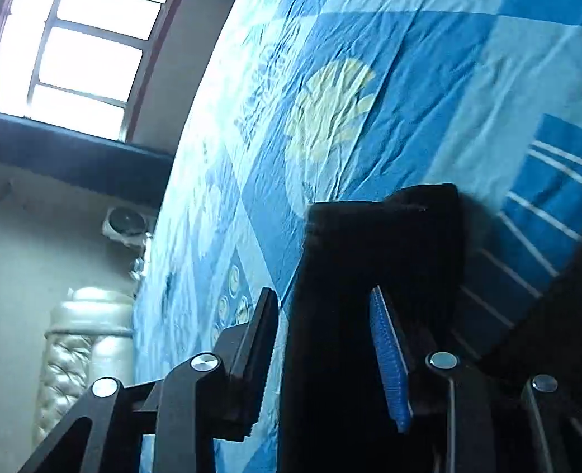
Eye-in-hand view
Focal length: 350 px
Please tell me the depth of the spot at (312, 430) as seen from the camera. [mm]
About 122 mm
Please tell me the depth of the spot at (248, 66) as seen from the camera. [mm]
About 538 mm
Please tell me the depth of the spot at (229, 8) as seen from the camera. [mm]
About 2274 mm
